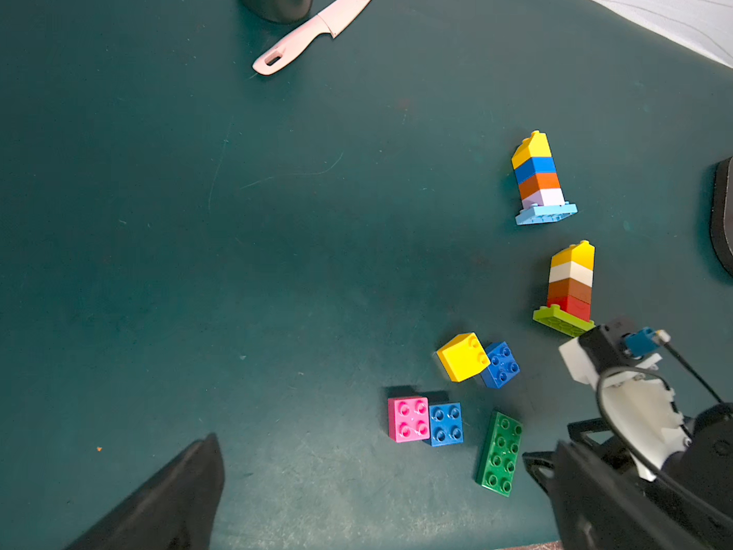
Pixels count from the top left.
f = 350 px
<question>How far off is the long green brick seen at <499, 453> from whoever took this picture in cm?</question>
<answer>32.4 cm.</answer>
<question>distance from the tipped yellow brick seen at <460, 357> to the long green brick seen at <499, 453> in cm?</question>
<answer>9.7 cm.</answer>
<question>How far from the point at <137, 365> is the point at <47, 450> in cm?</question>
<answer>6.8 cm.</answer>
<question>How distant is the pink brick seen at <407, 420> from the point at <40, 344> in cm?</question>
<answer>27.4 cm.</answer>
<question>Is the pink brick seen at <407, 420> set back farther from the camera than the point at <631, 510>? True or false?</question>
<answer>True.</answer>
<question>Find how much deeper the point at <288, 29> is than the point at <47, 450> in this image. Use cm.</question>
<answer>10.9 cm.</answer>
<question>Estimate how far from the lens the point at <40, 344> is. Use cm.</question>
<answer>25.8 cm.</answer>
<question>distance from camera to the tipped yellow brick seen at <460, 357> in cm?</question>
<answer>31.4 cm.</answer>
